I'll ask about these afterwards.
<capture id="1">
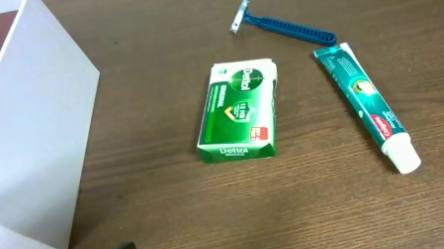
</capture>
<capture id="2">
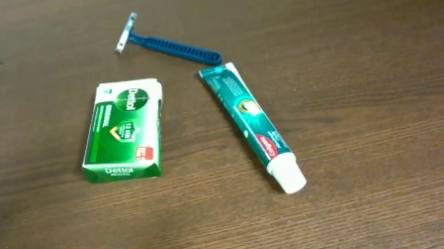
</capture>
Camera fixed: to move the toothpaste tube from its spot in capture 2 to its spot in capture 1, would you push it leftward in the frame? no
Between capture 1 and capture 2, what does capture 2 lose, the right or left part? left
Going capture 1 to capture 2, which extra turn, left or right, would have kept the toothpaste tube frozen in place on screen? left
